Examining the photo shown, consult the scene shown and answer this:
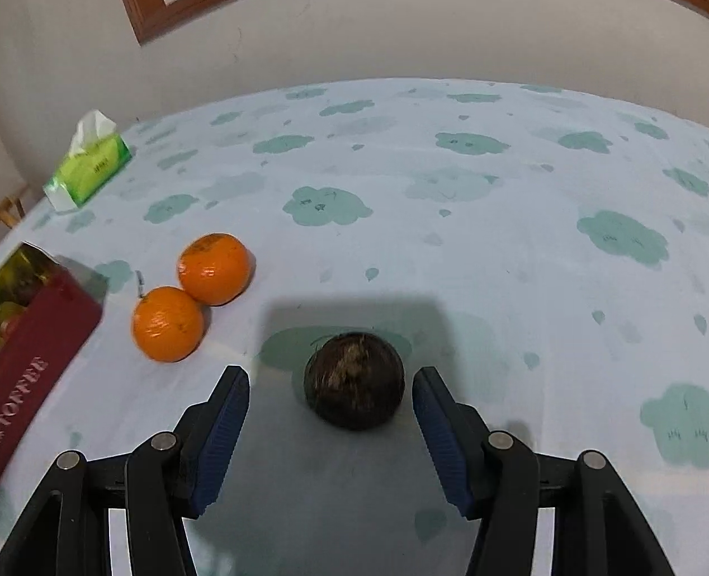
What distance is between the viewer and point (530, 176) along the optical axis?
0.221 metres

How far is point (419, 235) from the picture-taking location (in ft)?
0.647

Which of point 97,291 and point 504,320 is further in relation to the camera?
point 97,291

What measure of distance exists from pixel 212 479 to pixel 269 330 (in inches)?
3.97

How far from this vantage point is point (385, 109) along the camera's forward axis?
1.137 feet

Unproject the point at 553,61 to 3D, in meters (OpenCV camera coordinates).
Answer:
(0.378, -0.412, 0.453)

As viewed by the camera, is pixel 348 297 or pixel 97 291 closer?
pixel 348 297

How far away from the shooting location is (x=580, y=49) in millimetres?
411

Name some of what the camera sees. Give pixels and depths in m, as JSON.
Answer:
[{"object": "tissue pack", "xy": [90, 166], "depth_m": 0.366}]

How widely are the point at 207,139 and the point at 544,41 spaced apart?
0.601m

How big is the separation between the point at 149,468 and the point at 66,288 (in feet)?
0.600

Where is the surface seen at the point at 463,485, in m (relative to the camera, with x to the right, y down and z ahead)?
(0.026, 0.045, 0.067)

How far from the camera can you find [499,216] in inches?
7.77

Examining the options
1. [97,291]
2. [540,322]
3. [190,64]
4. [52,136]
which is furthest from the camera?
[52,136]

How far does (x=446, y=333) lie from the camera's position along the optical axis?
0.151 meters

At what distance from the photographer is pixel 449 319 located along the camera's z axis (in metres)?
0.155

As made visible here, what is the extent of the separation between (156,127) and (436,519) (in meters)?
0.730

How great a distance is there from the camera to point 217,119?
457 mm
